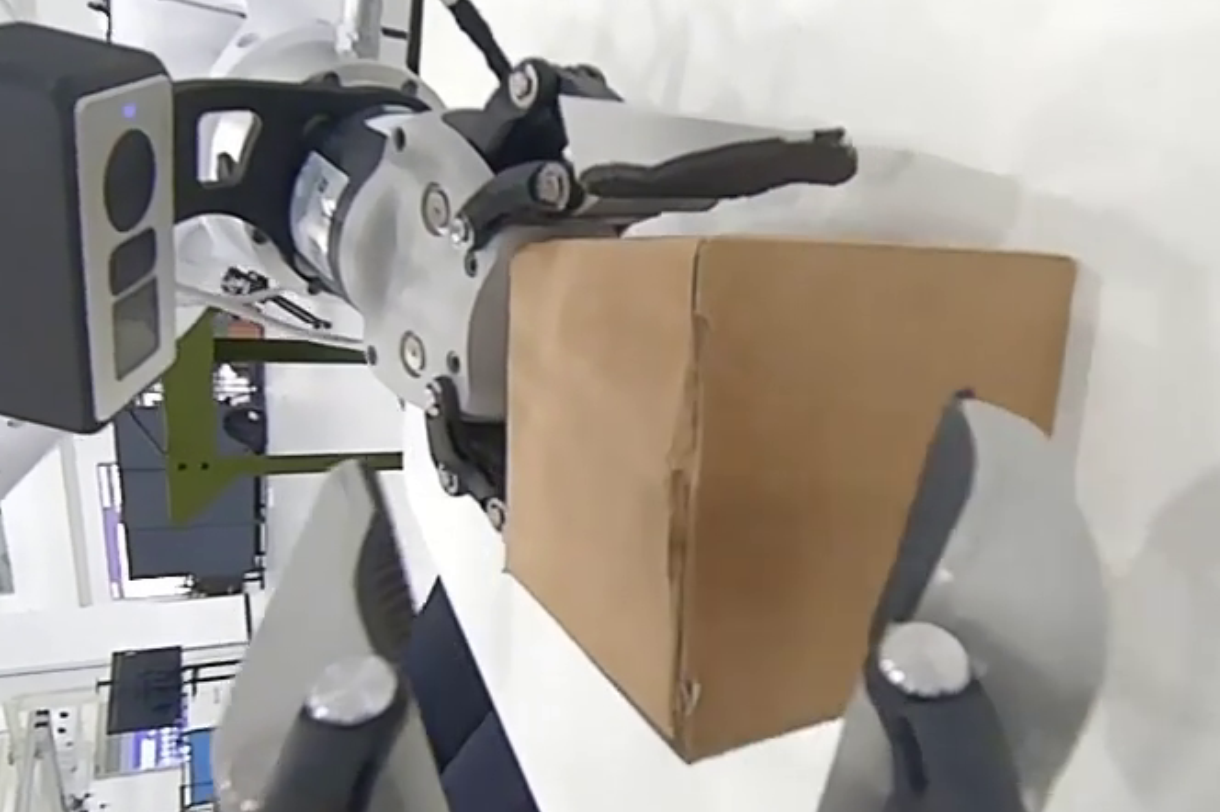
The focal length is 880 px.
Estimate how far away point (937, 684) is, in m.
0.078
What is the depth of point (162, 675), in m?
5.191
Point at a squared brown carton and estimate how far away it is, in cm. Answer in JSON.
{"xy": [728, 416], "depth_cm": 13.4}
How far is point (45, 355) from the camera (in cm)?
15.1
